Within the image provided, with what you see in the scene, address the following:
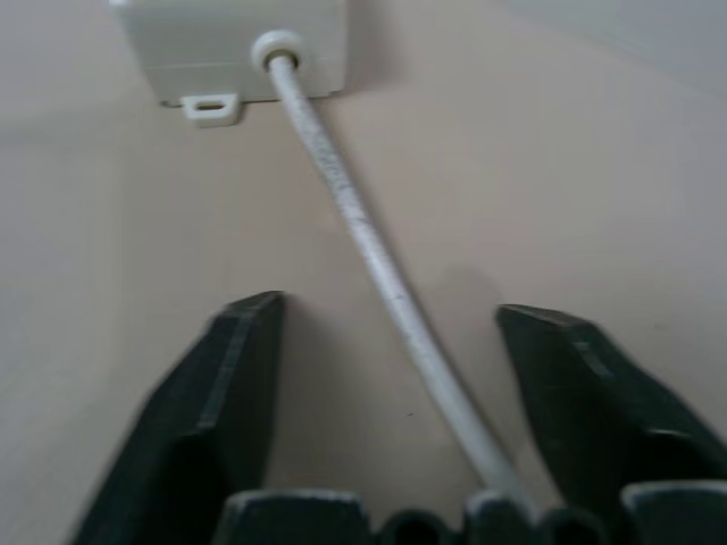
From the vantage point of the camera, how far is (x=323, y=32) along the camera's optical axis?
125mm

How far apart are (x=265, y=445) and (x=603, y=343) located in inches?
2.36

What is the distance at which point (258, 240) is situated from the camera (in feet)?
0.40

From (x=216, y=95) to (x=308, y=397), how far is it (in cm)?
9.5

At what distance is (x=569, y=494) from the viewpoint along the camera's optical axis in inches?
2.94

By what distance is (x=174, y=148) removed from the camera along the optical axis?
0.13 meters

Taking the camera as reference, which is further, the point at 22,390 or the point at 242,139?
the point at 242,139

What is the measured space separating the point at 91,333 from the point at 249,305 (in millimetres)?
47

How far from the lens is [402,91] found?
15.4 centimetres

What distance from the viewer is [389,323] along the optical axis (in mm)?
112

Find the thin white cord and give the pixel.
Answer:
[364, 249]

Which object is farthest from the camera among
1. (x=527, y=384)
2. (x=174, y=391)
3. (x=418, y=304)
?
(x=418, y=304)

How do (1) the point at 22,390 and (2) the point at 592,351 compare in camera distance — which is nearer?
(2) the point at 592,351

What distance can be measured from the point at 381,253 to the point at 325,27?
0.07 m

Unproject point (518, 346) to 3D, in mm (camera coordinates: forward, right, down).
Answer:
(92, 33, 15)

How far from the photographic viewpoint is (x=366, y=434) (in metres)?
0.10

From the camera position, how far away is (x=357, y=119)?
14.4 centimetres

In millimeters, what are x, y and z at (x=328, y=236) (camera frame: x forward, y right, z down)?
(122, -8, -10)
